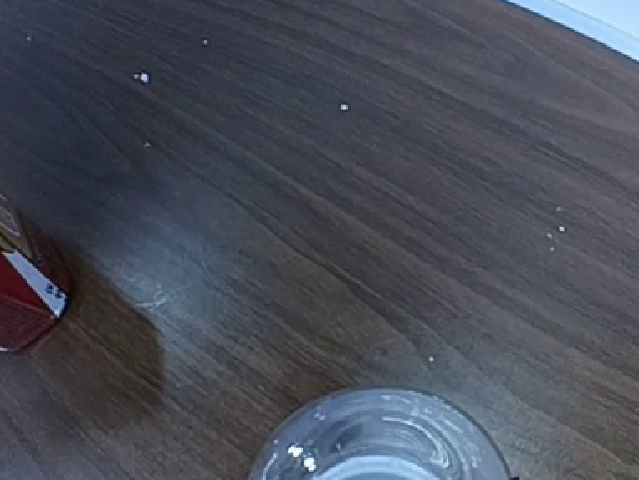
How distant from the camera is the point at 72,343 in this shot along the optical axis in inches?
11.61

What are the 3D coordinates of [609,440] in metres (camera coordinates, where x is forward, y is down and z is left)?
(0.245, 0.101, -0.143)

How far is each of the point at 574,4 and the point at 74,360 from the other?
39.3 cm

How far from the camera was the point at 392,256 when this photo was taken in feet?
0.962

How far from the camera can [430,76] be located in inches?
13.10

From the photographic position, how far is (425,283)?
286 millimetres

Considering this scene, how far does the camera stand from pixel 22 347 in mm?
291

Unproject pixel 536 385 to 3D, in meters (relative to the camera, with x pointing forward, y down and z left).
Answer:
(0.260, 0.073, -0.106)

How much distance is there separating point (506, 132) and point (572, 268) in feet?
0.289

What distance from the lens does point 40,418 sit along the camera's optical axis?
0.281 meters

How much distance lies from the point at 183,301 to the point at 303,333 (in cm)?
6.8

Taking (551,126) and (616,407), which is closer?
(616,407)

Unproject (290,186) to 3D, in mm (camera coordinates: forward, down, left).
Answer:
(315, -30, 16)

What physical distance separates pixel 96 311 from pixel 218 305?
0.238 ft

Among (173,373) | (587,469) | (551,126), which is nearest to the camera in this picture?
(587,469)

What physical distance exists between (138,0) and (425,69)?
0.733ft

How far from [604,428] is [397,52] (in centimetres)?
25.0

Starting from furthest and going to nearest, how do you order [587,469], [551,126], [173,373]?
[551,126], [173,373], [587,469]

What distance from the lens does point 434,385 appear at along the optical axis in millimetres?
267

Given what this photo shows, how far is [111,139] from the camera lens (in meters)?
0.342

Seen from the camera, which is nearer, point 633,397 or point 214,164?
point 633,397

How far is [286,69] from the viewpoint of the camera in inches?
13.61
